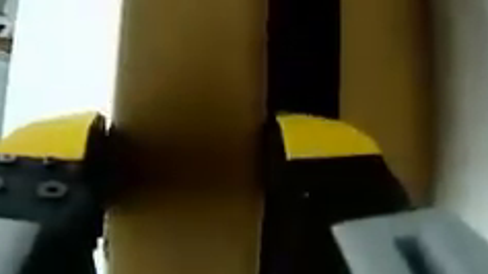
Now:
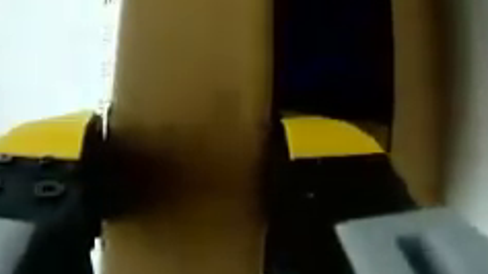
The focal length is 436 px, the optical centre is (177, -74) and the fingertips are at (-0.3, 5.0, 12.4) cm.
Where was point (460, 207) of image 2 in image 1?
[453, 207]
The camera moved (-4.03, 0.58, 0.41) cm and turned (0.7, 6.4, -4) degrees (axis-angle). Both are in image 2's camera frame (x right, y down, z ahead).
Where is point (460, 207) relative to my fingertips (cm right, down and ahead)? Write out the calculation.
Same point in image 1: (453, 207)
Lens distortion: too large to triangulate
Depth by eye ≈ 15.7 cm
Right of the camera ≈ 15.0 cm
Down from the camera ≈ 14.8 cm
From the fingertips = (right, down, depth) - fingertips = (15.0, 14.8, 15.7) - (-0.3, 5.0, 12.4) = (15.3, 9.8, 3.3) cm
Would closing now pinch that exact spot? no
